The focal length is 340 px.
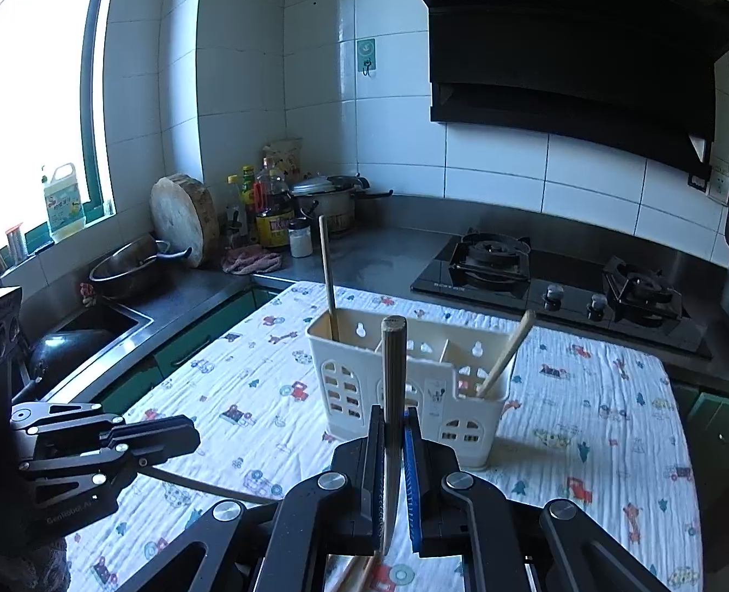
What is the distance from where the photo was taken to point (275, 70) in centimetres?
108.4

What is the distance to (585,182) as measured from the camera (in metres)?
0.829

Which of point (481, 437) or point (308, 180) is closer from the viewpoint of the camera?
point (481, 437)

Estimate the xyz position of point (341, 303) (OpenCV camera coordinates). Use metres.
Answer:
(-0.047, 0.014, 0.667)

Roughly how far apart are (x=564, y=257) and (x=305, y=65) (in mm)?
1171

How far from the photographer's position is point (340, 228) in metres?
1.124

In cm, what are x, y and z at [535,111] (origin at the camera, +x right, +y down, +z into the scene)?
(47.6, -55.2, 77.5)

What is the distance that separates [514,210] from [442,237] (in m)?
0.254

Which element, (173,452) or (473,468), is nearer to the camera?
(173,452)

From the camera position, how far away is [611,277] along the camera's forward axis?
73.1 cm

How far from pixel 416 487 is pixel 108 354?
76.9cm

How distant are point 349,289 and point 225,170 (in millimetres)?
685

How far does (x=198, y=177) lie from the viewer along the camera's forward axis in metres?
0.974

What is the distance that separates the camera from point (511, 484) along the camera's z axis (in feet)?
0.940

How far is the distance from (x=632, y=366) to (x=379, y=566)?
0.506 m

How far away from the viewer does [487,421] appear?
0.911 ft

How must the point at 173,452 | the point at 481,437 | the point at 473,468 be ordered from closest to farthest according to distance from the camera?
the point at 173,452 → the point at 481,437 → the point at 473,468

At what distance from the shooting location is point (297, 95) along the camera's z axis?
115.1cm

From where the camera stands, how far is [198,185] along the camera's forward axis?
0.830 meters

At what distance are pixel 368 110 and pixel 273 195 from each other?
18.29 inches

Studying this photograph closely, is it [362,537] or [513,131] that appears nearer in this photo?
[362,537]

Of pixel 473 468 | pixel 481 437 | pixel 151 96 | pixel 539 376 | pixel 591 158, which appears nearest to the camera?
pixel 481 437

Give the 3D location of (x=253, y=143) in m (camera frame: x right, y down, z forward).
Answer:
(-0.415, -0.573, 1.115)
